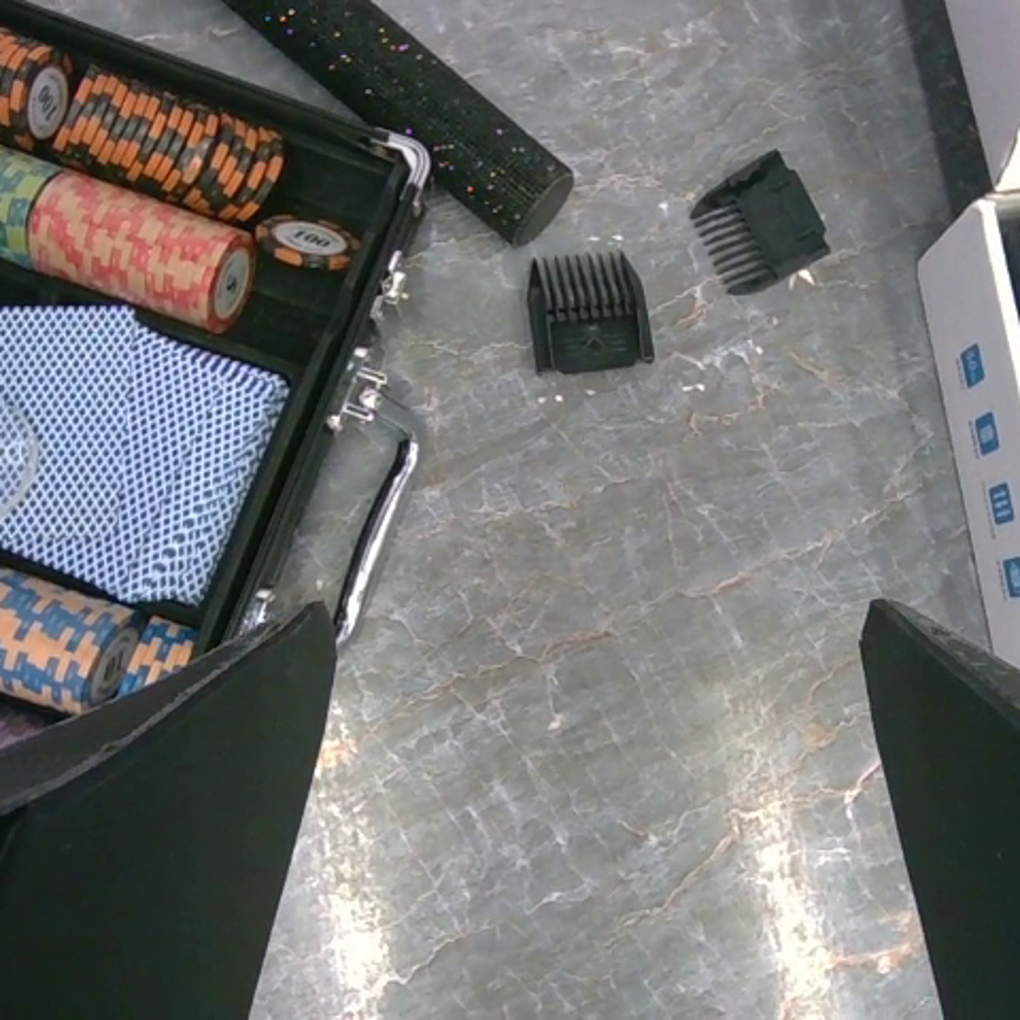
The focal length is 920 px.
If each half of the frame held a separate inventory, which half's inventory, left or right, would be missing the square-set comb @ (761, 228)? Answer: Left.
Should a centred tool travel towards or away from the right side of the frame to grab the square-set comb? Answer: Towards.
